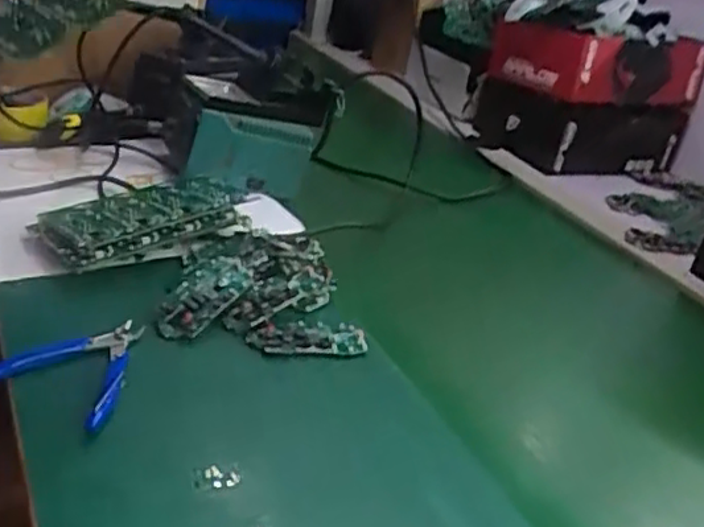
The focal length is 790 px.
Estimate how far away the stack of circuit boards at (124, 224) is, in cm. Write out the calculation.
Opposite edges: (46, 246), (245, 196)
Actual size: about 20.2 cm
Size in pixels = sqrt((245 - 46)^2 + (246 - 196)^2) = 205 px
Depth = focal length * actual size / size in pixels = 790 * 20.2 / 205 = 77.8 cm
